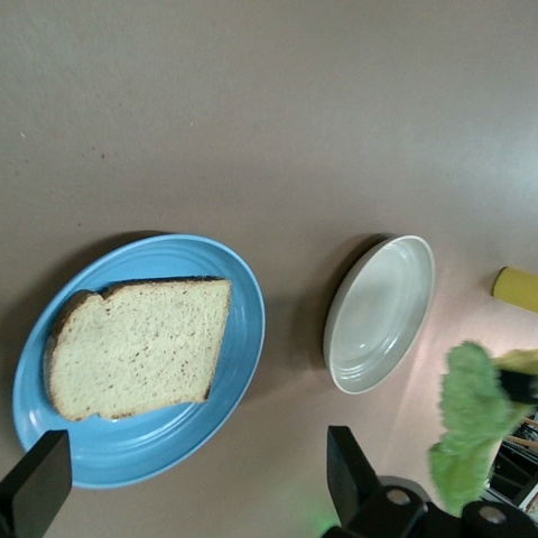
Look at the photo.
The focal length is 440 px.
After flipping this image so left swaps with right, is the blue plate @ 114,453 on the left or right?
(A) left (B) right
(B) right

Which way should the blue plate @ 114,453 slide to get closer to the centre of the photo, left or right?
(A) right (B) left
(A) right

